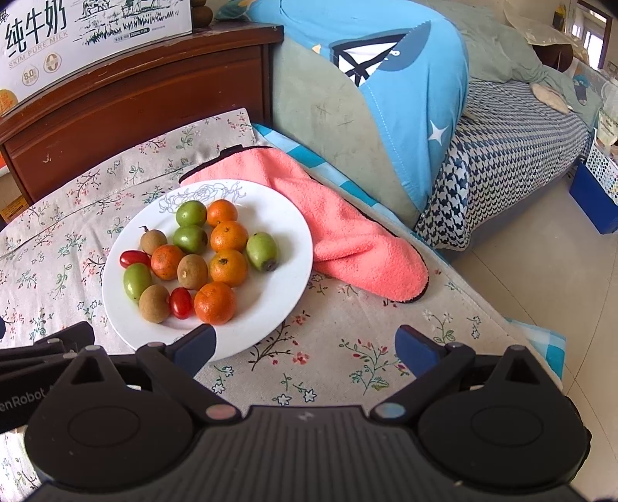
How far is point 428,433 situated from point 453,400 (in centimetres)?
1.4

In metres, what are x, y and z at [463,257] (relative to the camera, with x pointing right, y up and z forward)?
(0.420, 0.007, 0.683)

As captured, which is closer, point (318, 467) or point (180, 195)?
point (318, 467)

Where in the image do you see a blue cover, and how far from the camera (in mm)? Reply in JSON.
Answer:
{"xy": [406, 77], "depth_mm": 220}

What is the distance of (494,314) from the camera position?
23.5cm

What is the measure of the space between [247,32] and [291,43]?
6.9cm

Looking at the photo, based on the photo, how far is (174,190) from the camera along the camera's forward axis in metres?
0.295

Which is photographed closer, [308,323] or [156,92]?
[308,323]

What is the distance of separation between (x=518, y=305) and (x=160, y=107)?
0.889m

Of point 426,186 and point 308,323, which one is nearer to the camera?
point 308,323

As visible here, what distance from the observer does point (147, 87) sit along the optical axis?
0.307 metres

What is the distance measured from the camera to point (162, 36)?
29.3 centimetres

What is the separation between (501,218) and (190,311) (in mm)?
851

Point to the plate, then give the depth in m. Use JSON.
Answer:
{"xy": [286, 239], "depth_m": 0.257}

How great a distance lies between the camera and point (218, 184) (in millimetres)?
300

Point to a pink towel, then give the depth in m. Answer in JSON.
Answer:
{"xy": [347, 239], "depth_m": 0.240}

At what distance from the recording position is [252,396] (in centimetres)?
18.7

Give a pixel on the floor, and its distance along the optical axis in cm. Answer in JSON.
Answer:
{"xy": [541, 290], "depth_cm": 63.1}

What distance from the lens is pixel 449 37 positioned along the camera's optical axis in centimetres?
17.6

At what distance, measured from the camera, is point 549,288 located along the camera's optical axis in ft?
2.091

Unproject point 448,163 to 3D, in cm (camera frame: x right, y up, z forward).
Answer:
(17.4, 11.6, 30.4)
